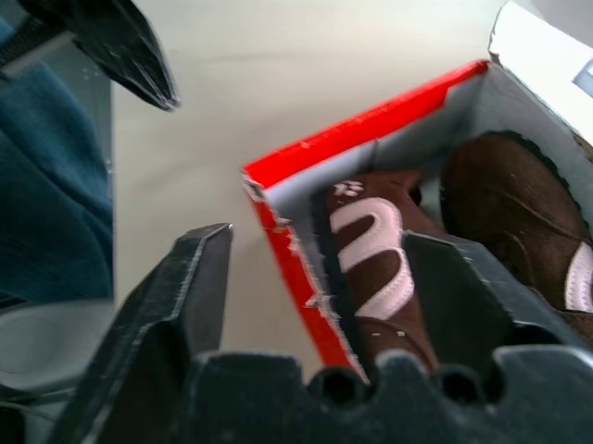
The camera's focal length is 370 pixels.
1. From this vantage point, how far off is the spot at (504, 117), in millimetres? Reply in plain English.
That's 186 millimetres.
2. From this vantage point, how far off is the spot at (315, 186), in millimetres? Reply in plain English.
That's 191 millimetres.
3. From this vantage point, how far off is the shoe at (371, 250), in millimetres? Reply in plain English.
That's 162 millimetres.
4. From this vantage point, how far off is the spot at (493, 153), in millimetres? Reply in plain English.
That's 177 millimetres.
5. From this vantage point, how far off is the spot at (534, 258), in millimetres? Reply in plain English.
That's 155 millimetres.
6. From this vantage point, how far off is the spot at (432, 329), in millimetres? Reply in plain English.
That's 89 millimetres.
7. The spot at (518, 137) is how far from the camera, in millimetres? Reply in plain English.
It's 178 millimetres away.
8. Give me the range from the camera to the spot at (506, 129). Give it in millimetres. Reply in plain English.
Somewhere near 187 millimetres.
